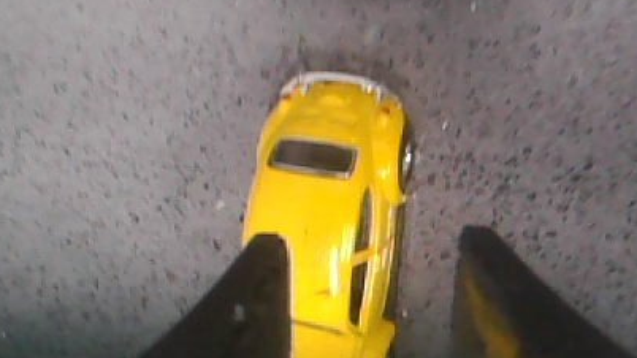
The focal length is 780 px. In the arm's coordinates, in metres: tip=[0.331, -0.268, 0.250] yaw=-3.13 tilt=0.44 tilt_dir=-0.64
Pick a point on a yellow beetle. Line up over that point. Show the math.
Yellow beetle: at (335, 159)
Going straight down, the gripper lands at: (503, 180)
Offset right in the image ≈ -0.045 m
Offset up in the image ≈ 0.007 m
Image right, in the arm's axes = (cos(yaw), sin(yaw)) = (cos(-3.13), sin(-3.13)) = (-1.000, -0.012)
Image up, in the arm's axes = (-sin(yaw), cos(yaw)) = (0.012, -1.000)
Move = offset right × image right + offset up × image up = -0.045 × (-1.000, -0.012) + 0.007 × (0.012, -1.000) = (0.045, -0.006) m
Target = tip + move = (0.331, -0.268) + (0.045, -0.006) = (0.376, -0.274) m
Distance to move = √(0.045² + (-0.006)²) = 0.045 m
Lined up before moving (within 0.02 m)? 0.045 ≥ 0.02, so no
